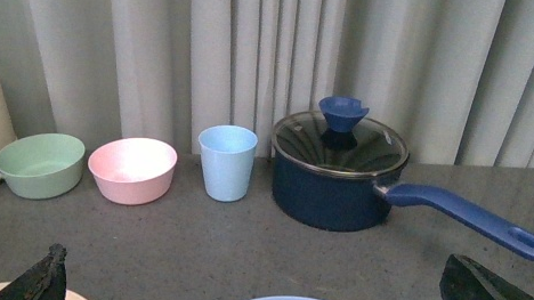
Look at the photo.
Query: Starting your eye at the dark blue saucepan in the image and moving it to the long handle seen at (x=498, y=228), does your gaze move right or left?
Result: right
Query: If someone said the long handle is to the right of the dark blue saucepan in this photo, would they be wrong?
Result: no
